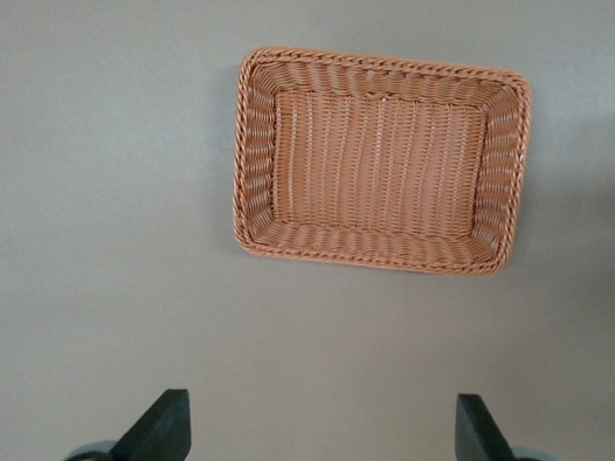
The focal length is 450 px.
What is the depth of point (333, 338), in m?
0.650
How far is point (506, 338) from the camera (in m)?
0.648
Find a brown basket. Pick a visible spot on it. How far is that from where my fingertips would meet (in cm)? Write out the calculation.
Where the fingertips would meet: pixel (323, 418), depth ≈ 16.4 cm
Brown basket: pixel (375, 160), depth ≈ 60.2 cm
Ahead = object depth - fingertip depth = 60.2 - 16.4 = 43.8 cm
Right of the fingertips ≈ 4.2 cm
Down from the fingertips ≈ -17.7 cm
Straight-line distance = √(ahead² + right² + down²) = √(43.8² + 4.2² + (-17.7)²) = 47.4 cm
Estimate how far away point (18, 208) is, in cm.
61.8
